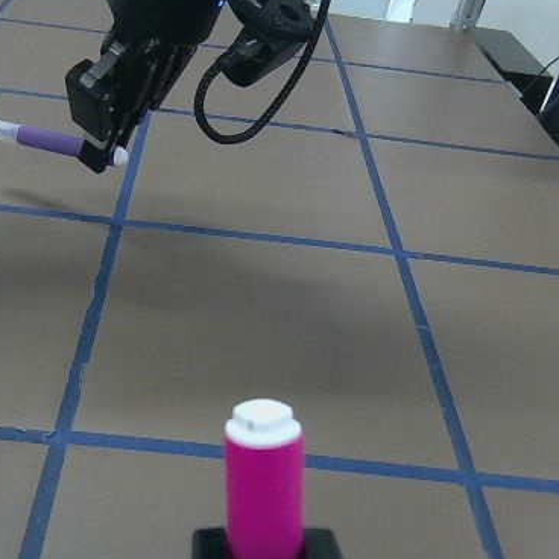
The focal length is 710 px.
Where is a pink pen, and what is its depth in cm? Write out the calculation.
Pixel: (263, 435)
Endpoints: (230, 543), (303, 543)
Apparent size = 303 - 230 = 73 px
Physical size: about 1.4 cm
Depth = focal length * physical size / apparent size = 710 * 1.4 / 73 = 13.6 cm
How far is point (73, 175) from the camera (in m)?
0.65
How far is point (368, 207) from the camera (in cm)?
66.2
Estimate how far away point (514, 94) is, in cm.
95.1
